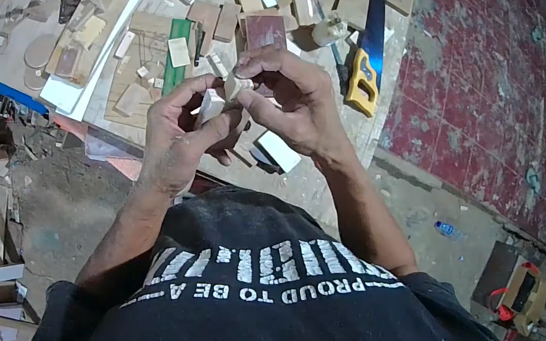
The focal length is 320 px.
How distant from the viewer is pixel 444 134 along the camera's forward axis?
63.55 inches

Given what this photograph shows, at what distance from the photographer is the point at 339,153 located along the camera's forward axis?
1.062ft

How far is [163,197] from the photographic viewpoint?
31.6cm

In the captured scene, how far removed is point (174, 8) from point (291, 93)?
527mm

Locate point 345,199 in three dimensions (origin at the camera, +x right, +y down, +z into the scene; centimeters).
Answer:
(8.5, 3.4, 36.5)

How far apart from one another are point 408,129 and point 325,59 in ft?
3.105

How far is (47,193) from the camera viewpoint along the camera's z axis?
125.8 centimetres

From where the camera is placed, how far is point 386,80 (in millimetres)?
823

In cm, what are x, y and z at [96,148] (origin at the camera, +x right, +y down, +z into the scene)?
(-44.0, -5.3, 71.5)

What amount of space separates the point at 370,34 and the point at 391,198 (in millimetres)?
1088

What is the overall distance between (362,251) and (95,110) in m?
0.633

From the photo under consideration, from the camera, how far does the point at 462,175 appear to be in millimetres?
1693

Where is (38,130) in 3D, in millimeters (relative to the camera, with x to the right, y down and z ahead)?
(-1116, -184, 1223)

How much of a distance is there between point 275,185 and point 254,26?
379mm

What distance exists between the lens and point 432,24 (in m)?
1.535

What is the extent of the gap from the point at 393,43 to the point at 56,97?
2.964ft

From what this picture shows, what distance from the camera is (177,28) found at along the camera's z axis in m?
0.677

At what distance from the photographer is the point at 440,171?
163.5cm
